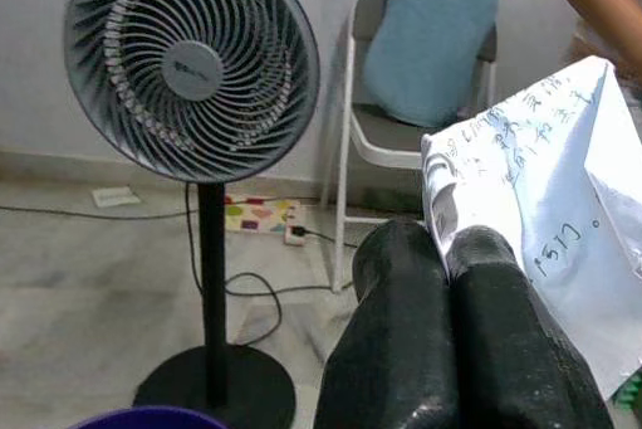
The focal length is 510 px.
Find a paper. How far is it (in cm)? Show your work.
Location: (549, 167)
Opposite edges: (501, 103), (623, 380)
Apparent span = √((623 - 501)² + (380 - 103)²) = 303 px
Physical span ≈ 6.5 cm
Distance from the camera = focal length · physical span / apparent span = 510 · 6.5 / 303 = 10.9 cm
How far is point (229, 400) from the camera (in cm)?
93.0
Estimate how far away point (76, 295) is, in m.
1.10
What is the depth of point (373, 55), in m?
1.25
